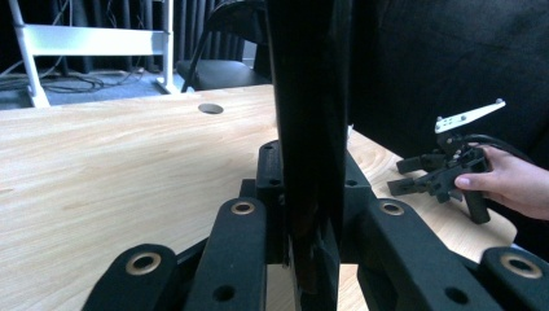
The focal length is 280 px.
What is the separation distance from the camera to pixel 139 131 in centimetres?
44.5

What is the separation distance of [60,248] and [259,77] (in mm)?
1169

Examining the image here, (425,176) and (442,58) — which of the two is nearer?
(425,176)

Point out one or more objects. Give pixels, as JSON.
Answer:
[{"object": "board", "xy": [311, 130]}]

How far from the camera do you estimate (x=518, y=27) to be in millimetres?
961

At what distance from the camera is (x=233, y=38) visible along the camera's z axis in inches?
95.71

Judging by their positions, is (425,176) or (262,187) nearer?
(262,187)

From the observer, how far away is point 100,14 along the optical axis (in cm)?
176.4

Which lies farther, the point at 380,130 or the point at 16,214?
the point at 380,130

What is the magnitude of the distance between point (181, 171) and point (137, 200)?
0.241ft

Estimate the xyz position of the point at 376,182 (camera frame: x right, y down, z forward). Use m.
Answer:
(0.168, 0.043, 0.465)

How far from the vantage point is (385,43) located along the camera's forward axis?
50.99 inches

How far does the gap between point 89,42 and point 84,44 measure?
0.03 m

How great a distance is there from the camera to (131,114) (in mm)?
483

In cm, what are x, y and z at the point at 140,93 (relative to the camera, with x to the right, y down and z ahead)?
(-90.4, -41.9, 188.6)

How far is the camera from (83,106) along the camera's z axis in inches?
18.62

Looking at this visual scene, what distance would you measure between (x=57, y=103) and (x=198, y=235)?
69.22 inches

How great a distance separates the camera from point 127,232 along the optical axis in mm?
287
